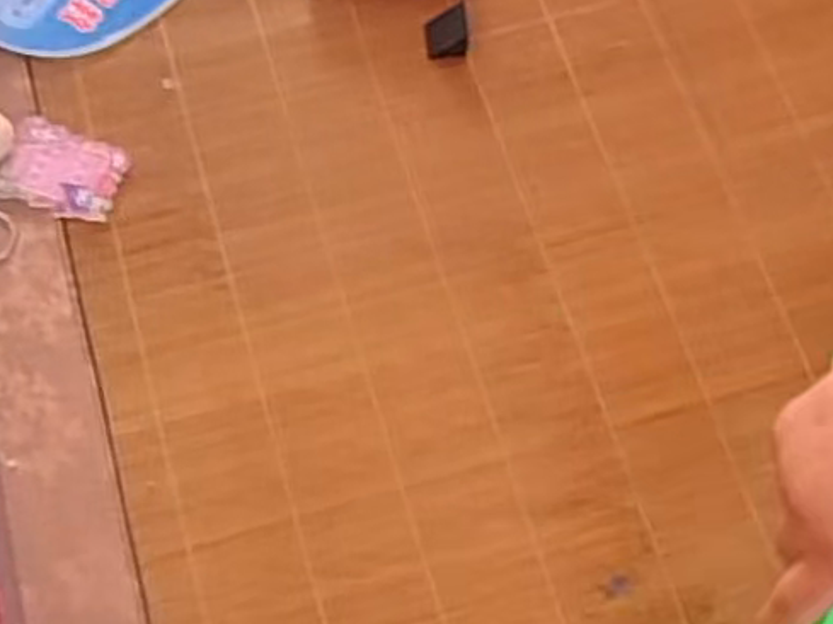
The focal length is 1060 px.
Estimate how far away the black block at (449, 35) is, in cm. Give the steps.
Edges: (455, 2), (455, 60)
True span ≈ 3.3 cm
Apparent span = 60 - 2 = 58 px
Distance from the camera = focal length · true span / apparent span = 1060 · 3.3 / 58 = 60.3 cm
